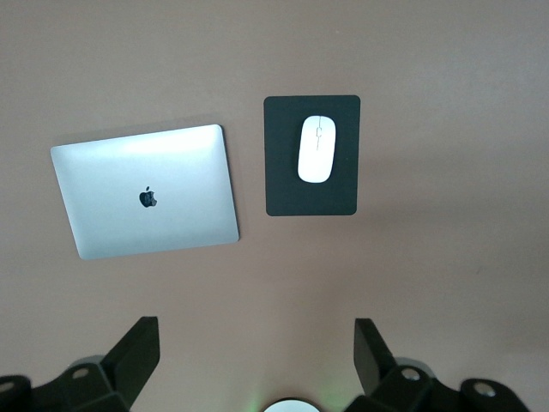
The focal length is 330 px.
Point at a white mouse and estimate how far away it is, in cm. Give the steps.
Pixel: (317, 146)
Endpoints: (313, 182), (320, 116)
Size in the image = sqrt((320 - 313)^2 + (182 - 116)^2) = 66 px
True size: about 11.1 cm
Depth = focal length * true size / size in the image = 330 * 11.1 / 66 = 55.5 cm
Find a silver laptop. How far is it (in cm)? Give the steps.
Pixel: (141, 193)
Endpoints: (65, 205), (229, 182)
Size in the image = sqrt((229 - 65)^2 + (205 - 182)^2) = 166 px
True size: about 30.2 cm
Depth = focal length * true size / size in the image = 330 * 30.2 / 166 = 60.0 cm
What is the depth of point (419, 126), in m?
0.57
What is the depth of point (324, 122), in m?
0.55
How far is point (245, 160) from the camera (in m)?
0.59
